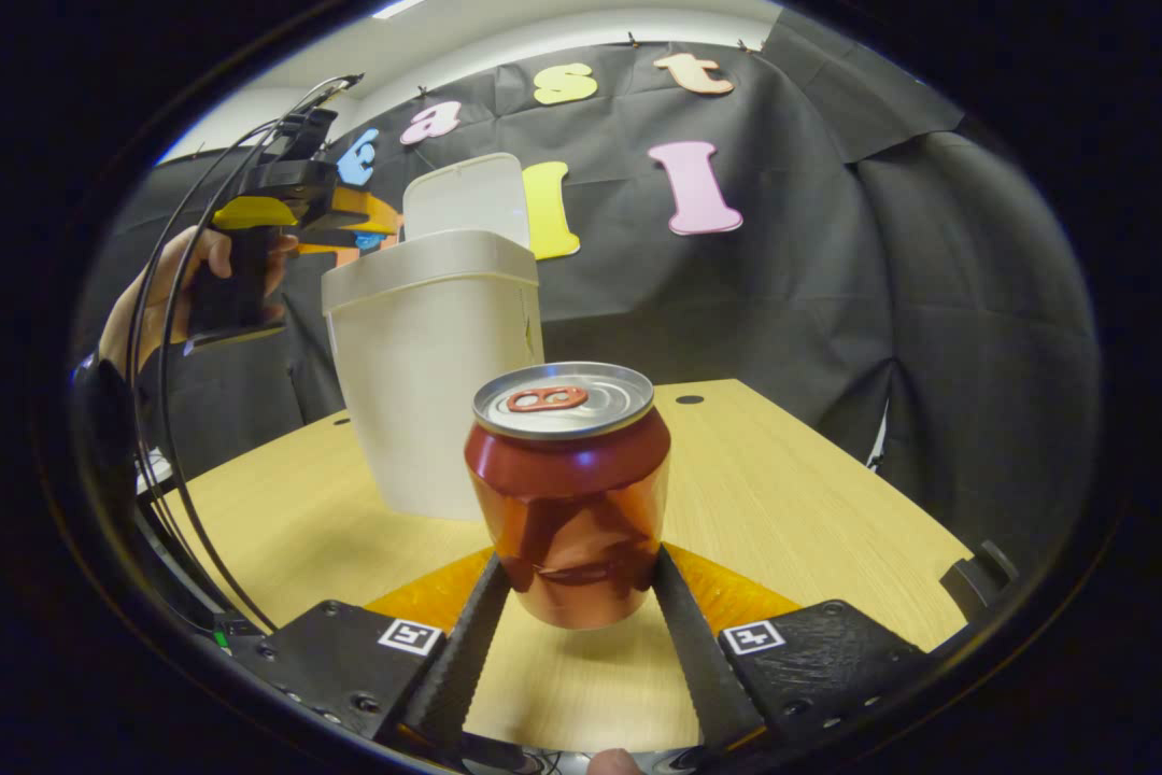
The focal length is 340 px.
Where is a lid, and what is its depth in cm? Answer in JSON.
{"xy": [575, 399], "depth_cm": 9.4}
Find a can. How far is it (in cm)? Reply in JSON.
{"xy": [565, 453], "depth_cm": 8.2}
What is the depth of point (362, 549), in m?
0.253
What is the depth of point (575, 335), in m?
0.765
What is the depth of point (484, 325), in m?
0.272
